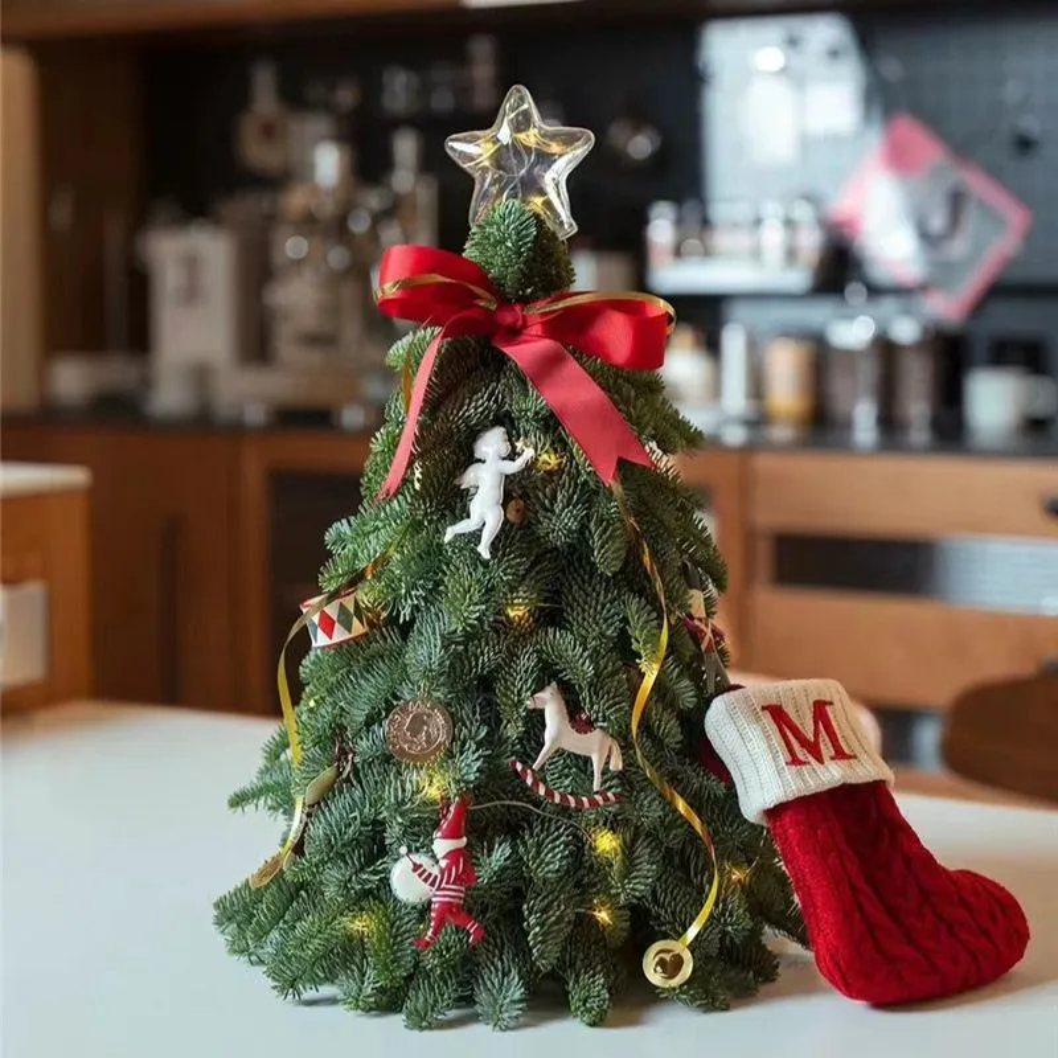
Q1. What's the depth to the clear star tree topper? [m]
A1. 1.61

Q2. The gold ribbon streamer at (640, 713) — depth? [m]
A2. 1.52

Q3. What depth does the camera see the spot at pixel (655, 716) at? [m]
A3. 1.54

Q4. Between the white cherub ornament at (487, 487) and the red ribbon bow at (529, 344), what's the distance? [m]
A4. 0.08

